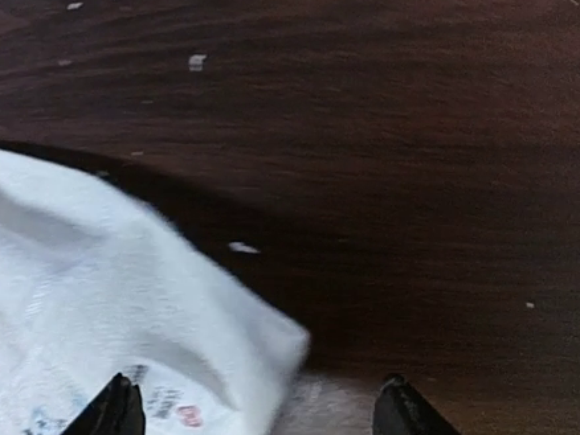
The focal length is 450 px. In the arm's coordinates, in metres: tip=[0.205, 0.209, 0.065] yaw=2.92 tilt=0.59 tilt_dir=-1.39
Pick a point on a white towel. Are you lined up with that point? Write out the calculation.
White towel: at (11, 282)
Going straight down, the gripper lands at: (295, 340)
Gap right in the picture ≈ -0.110 m
Gap up in the picture ≈ 0.015 m
Picture right, in the arm's axes = (cos(yaw), sin(yaw)) = (cos(2.92), sin(2.92)) = (-0.976, 0.220)
Picture up, in the arm's axes = (-sin(yaw), cos(yaw)) = (-0.220, -0.976)
Move = gap right × picture right + gap up × picture up = -0.110 × (-0.976, 0.220) + 0.015 × (-0.220, -0.976) = (0.104, -0.039) m
Goal = tip + move = (0.205, 0.209) + (0.104, -0.039) = (0.309, 0.170) m
Distance to move = √(0.104² + (-0.039)²) = 0.111 m
Lined up (within 0.02 m)? 0.111 ≥ 0.02, so no
